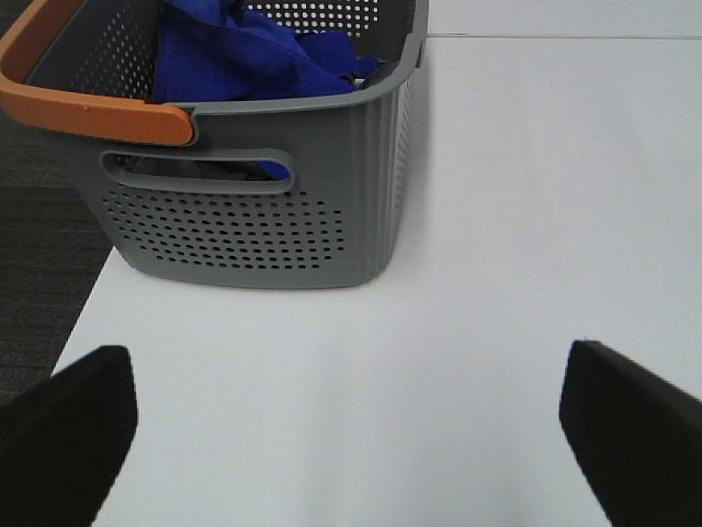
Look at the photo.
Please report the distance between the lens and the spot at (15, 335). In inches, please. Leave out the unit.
49.3
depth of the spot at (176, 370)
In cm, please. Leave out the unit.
40.3
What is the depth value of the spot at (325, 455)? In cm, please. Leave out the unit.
35.9
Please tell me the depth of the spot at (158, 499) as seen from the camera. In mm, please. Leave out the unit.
346
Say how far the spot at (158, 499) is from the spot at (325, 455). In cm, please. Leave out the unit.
10.8
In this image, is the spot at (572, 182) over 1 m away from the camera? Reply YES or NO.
NO.
